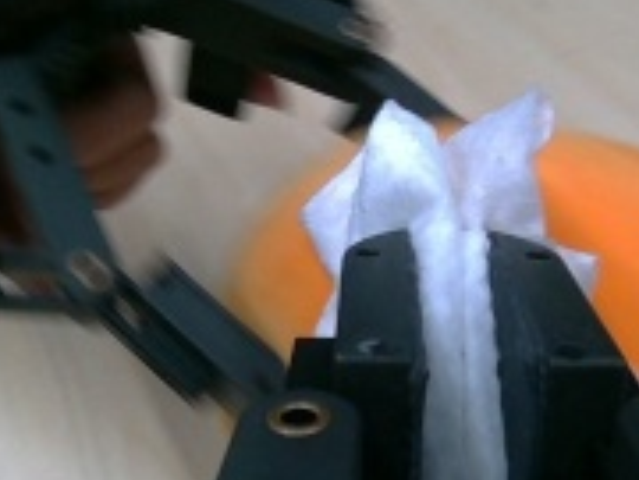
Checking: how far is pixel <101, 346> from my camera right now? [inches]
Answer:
10.7 inches
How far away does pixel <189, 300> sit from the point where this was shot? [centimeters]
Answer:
13.6 centimeters
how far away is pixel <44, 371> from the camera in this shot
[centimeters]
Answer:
26.6 centimeters
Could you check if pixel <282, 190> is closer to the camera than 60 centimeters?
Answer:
yes
